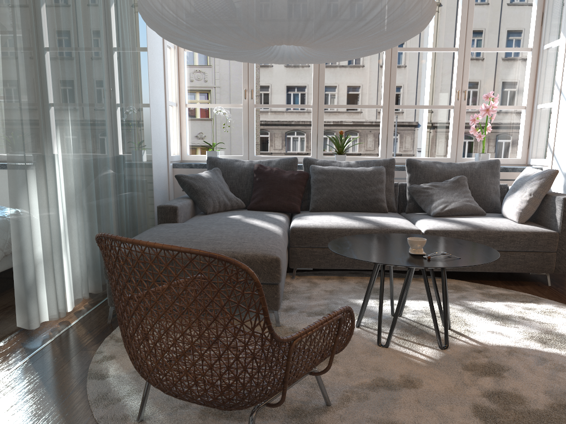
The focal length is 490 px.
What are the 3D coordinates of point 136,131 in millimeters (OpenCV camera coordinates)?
(-1097, -603, 3743)

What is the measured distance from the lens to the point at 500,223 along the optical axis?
12.0 ft

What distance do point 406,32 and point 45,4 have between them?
5.71 ft

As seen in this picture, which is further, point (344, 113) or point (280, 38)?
point (344, 113)

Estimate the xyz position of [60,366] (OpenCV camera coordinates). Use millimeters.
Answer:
(-994, 691, 2152)

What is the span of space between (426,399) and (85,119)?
7.69 feet

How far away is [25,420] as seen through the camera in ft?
5.63

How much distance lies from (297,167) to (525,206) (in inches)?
73.9

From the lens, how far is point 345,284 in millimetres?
3472

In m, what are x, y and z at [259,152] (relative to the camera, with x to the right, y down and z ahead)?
(-2.85, -7.26, 60.81)

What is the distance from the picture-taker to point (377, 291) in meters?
3.34

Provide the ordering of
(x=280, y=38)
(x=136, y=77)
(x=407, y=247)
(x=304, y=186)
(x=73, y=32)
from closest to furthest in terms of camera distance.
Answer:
(x=280, y=38)
(x=407, y=247)
(x=73, y=32)
(x=136, y=77)
(x=304, y=186)

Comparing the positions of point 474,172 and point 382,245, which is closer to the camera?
point 382,245

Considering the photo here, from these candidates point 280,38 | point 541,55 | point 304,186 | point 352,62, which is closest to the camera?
point 280,38

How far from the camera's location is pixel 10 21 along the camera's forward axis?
216 cm

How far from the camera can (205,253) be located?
4.09 ft

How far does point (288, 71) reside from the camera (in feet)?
196

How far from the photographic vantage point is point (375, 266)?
8.25ft

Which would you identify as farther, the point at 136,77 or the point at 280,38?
the point at 136,77

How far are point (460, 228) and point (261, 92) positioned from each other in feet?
195

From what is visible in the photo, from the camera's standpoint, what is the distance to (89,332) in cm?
256

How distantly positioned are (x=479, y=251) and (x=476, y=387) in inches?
28.6

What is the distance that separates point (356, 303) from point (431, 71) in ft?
176
